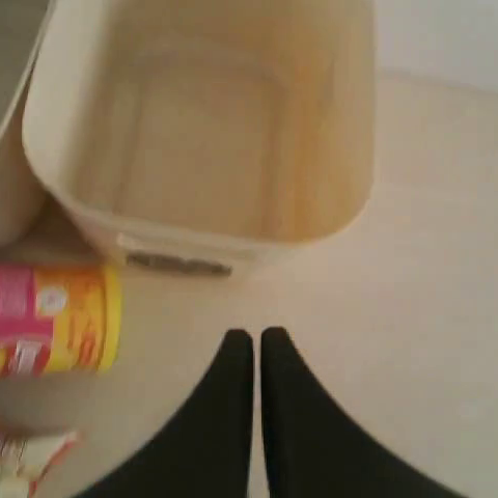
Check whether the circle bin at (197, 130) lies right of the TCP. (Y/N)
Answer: N
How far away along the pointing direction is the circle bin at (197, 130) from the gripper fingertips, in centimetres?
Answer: That'd be 30.0 centimetres.
